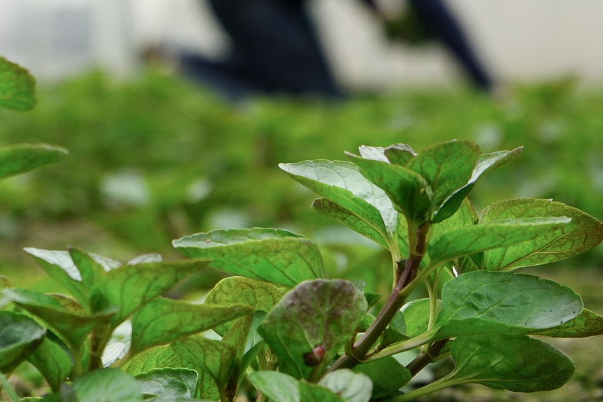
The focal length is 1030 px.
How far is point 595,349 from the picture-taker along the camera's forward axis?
123cm

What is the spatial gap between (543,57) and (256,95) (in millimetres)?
6030

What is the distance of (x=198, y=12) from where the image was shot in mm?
9616

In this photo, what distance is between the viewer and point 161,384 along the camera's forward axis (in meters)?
0.58

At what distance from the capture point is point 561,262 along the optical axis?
5.61 ft

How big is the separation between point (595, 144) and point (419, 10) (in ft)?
6.56

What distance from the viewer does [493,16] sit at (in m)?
10.3

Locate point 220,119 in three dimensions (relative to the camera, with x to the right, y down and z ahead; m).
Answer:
(-0.20, -0.20, 2.48)

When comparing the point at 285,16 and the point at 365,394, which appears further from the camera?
the point at 285,16

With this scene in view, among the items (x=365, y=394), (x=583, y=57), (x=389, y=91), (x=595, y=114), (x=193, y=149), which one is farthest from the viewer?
(x=583, y=57)

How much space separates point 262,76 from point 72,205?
3.27 m

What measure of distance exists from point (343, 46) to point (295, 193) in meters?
8.74

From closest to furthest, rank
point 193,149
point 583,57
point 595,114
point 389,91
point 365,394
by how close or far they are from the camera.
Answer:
point 365,394 → point 193,149 → point 595,114 → point 389,91 → point 583,57

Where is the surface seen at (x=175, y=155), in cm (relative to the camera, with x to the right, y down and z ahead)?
(-28, -10, 226)

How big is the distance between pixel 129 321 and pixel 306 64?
4.66 metres

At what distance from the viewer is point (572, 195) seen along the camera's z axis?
62.8 inches

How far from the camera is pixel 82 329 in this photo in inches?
19.8

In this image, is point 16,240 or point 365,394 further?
point 16,240

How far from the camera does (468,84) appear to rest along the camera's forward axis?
169 inches

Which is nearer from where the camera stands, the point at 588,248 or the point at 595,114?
the point at 588,248

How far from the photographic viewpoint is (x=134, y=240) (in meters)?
1.37

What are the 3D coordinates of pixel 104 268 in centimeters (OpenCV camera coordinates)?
(-10, 3, 53)

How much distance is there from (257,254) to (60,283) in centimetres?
11
